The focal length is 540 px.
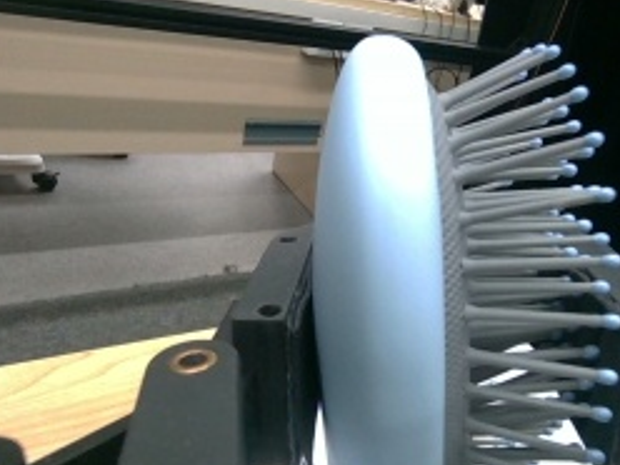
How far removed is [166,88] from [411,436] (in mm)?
1288

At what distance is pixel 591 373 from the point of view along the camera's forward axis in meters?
0.074

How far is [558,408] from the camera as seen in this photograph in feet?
0.246

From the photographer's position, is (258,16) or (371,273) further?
(258,16)

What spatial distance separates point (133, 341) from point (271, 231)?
1.992 ft

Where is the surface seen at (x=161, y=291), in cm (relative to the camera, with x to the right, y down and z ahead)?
(-36.5, 14.7, 140.5)

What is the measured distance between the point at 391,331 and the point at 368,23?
1368 millimetres

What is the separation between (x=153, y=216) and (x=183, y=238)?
0.488 ft

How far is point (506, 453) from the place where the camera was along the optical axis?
0.077 meters

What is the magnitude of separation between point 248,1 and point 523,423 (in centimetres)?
125.3

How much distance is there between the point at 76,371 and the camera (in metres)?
0.354

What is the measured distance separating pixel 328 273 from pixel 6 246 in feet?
5.191

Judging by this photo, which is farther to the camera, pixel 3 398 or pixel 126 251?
pixel 126 251

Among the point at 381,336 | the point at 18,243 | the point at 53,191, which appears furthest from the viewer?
the point at 53,191

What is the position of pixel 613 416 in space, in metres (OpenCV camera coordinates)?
(0.044, 0.027, 0.073)

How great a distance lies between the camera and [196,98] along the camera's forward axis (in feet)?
4.268

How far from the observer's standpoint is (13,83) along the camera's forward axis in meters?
1.141

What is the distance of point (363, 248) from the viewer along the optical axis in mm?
70

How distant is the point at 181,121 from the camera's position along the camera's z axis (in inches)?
52.07

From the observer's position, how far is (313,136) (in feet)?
4.879

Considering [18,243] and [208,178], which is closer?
[18,243]

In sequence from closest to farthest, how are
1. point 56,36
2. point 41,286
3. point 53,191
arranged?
point 56,36 → point 41,286 → point 53,191

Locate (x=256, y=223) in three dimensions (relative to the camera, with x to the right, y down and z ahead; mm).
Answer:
(-166, -27, 1764)
